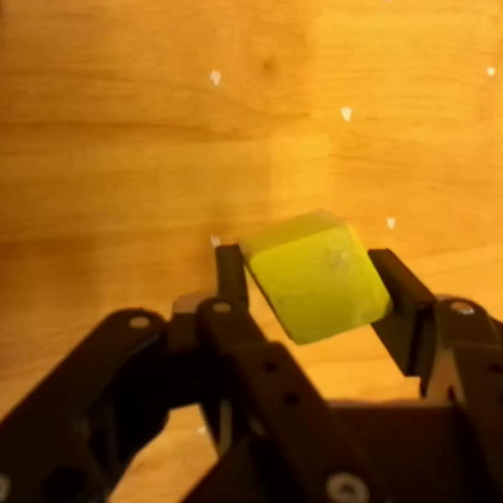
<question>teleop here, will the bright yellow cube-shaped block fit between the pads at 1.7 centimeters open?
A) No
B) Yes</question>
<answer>A)</answer>
